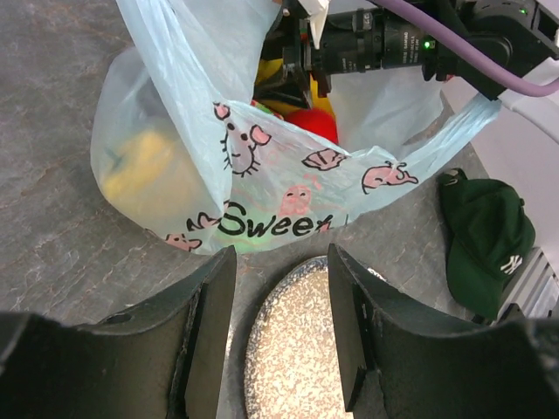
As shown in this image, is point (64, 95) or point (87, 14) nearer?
point (64, 95)

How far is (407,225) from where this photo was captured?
579 mm

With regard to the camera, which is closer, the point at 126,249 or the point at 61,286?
the point at 61,286

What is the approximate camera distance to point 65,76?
36.3 cm

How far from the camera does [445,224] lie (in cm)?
63.4

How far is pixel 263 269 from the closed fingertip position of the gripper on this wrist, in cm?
27.8

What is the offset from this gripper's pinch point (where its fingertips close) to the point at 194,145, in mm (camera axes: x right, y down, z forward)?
(-57, -61, 72)

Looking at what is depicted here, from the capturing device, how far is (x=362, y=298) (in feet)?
0.305

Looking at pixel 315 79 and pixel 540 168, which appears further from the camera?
pixel 540 168

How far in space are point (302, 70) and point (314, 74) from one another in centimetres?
2.0

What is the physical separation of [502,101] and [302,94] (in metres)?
0.182

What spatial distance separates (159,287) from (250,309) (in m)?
0.106

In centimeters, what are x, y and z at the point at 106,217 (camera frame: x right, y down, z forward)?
(-18.1, 0.7, 34.8)

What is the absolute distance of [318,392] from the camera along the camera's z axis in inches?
15.98

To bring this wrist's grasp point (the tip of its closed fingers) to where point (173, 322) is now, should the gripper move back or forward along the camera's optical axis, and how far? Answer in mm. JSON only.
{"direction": "back", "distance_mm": 78}

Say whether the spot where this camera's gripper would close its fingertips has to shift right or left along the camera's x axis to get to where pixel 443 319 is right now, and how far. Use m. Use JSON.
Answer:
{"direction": "right", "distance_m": 0.038}

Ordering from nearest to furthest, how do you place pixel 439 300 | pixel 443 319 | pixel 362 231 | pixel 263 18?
pixel 443 319
pixel 263 18
pixel 362 231
pixel 439 300

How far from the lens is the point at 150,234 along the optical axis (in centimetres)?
36.5

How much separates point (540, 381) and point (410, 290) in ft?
1.800

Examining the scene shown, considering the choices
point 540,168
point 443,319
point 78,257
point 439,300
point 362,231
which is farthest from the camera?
point 540,168

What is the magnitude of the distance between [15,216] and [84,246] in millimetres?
63

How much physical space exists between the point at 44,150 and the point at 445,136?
390mm

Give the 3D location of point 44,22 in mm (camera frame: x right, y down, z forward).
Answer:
(-260, -204, 366)

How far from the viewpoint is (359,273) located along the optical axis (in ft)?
0.372

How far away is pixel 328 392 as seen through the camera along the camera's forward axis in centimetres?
41.3

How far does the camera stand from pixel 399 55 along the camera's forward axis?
30.3cm

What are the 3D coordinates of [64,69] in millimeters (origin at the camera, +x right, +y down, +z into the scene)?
(-237, -152, 364)
